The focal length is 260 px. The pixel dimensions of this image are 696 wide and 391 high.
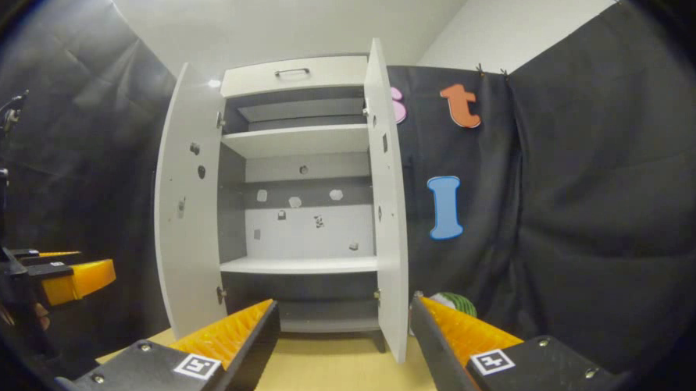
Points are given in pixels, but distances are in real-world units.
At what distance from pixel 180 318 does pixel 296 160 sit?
76.1 cm

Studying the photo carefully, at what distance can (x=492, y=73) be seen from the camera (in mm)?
1031

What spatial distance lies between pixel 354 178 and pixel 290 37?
1.91 meters

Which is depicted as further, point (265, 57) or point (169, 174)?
point (265, 57)

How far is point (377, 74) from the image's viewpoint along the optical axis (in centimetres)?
49.6

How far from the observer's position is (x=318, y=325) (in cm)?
66.6

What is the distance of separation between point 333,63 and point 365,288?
0.98 metres

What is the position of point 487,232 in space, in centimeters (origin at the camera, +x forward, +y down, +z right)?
(98.0, 18.2, 61.8)

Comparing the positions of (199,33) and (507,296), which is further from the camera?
(199,33)

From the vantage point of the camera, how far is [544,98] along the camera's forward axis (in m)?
0.80

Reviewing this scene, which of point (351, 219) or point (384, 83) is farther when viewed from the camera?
point (351, 219)

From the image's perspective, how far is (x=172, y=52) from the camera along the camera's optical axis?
1.47 meters

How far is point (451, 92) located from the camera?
1.06 m

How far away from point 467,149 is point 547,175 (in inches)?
15.79

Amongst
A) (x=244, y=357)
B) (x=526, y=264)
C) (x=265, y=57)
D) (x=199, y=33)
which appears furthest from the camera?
(x=265, y=57)

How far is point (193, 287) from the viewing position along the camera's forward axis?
47.1cm

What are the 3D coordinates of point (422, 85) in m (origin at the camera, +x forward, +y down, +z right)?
(1.101, -0.623, 0.375)

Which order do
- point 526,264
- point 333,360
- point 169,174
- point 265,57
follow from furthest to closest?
point 265,57 → point 526,264 → point 333,360 → point 169,174

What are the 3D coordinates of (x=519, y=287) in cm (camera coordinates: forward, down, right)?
(94.1, 50.6, 84.3)

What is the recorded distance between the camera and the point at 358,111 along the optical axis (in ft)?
3.12

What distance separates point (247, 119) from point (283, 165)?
0.909 feet

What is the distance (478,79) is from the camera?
1.06 m

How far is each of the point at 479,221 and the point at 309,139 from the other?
805 mm
